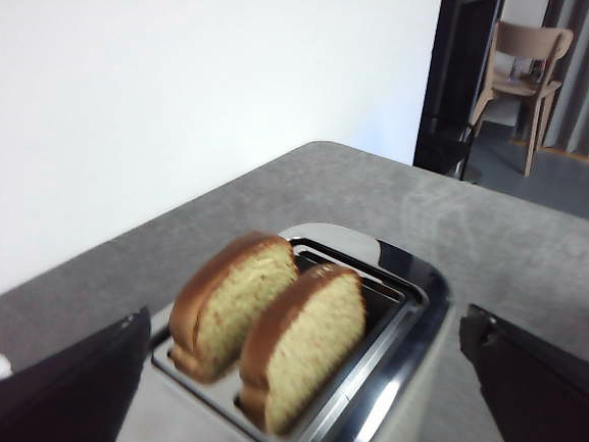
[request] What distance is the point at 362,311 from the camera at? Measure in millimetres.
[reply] 308 millimetres.
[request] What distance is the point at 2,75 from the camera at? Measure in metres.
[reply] 0.511 metres.
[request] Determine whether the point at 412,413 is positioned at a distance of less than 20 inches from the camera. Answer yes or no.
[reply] Yes.
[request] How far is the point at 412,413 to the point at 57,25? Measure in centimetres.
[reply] 54.8 centimetres.
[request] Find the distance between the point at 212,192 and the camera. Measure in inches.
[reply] 33.1 inches.
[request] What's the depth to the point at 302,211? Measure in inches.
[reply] 30.9 inches.
